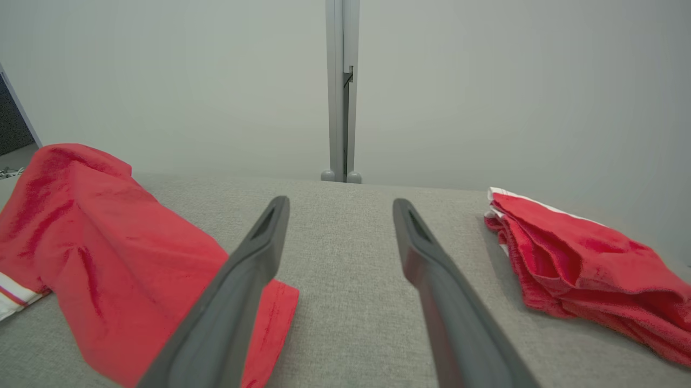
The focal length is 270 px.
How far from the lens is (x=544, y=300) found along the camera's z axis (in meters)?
0.194

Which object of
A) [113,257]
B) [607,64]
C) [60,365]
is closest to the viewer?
[60,365]

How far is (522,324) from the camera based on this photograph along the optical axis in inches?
7.75

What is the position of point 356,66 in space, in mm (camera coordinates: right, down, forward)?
(25, -276, 580)

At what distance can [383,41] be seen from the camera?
1.801ft

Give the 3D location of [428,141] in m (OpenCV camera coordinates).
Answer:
(0.202, -0.121, 0.637)

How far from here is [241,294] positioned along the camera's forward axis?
0.068 metres

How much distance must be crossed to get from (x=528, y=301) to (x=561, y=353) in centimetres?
3.8

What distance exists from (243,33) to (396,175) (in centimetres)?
48.9

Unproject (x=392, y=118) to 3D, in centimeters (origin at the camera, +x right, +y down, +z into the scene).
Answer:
(11.2, -17.3, 62.3)

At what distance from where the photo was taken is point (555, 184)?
63.9cm

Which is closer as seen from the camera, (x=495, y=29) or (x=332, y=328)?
(x=332, y=328)

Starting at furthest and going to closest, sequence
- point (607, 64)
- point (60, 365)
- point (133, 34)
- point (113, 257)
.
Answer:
point (133, 34), point (607, 64), point (113, 257), point (60, 365)

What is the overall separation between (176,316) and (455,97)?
0.617 meters

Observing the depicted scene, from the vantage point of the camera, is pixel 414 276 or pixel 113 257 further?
pixel 113 257

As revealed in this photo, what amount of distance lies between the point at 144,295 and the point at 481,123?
660 mm

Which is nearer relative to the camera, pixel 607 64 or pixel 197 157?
pixel 607 64

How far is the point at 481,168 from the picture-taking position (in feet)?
2.128

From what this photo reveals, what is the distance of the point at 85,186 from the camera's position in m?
0.273

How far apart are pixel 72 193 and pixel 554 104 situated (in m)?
0.821

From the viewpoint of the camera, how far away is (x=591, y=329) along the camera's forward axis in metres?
0.192

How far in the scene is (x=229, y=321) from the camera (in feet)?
0.199
